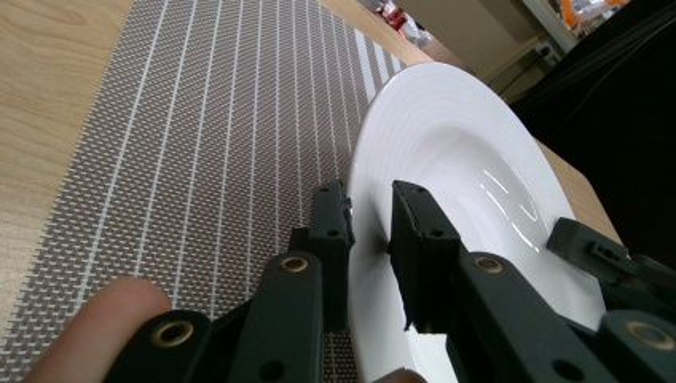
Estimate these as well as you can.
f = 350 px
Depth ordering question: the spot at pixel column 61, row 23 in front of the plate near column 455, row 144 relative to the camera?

Yes

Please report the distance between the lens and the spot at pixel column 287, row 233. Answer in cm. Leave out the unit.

15.4

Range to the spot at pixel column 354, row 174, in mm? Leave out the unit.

99

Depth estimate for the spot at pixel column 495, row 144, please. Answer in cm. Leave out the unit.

20.2

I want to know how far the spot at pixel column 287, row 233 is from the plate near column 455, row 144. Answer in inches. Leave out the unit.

4.0

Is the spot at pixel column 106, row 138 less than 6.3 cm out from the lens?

No

